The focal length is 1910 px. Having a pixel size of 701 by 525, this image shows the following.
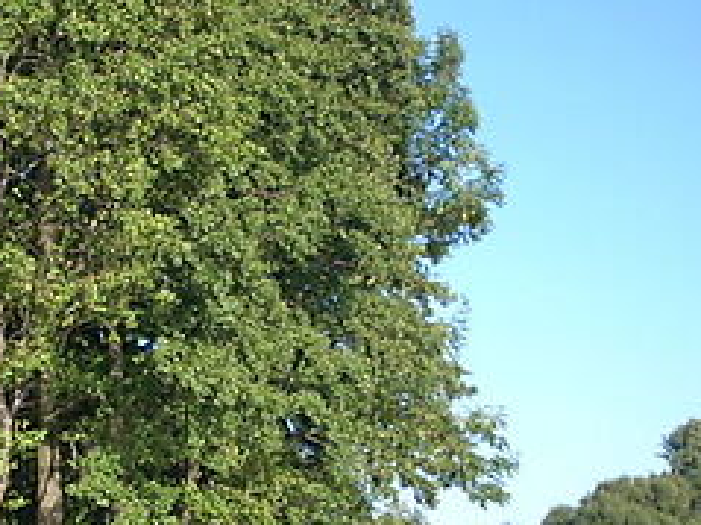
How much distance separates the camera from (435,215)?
34623 mm

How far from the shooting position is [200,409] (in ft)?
81.5

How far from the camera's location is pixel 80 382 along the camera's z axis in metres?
25.7

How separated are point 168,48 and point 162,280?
119 inches

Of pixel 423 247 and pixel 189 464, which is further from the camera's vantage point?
pixel 423 247

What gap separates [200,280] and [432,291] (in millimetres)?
8759

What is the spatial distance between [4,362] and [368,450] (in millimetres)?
7006

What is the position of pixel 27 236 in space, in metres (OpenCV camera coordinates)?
(-4.39, -0.37, 25.84)

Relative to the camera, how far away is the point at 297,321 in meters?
28.2

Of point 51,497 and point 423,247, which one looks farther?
point 423,247

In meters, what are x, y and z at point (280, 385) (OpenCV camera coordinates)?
(-1.01, 1.77, 27.53)

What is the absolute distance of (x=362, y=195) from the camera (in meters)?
28.9

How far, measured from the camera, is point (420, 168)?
34667mm

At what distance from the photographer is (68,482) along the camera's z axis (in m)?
27.5

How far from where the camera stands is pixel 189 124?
973 inches

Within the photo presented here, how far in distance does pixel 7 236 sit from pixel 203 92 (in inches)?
130

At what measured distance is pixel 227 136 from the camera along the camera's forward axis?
81.6ft

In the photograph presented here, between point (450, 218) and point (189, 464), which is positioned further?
point (450, 218)

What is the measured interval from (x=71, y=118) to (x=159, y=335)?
3.26 m

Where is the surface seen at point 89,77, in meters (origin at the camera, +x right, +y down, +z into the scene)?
(-3.30, -2.34, 24.11)

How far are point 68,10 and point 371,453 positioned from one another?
9160 mm
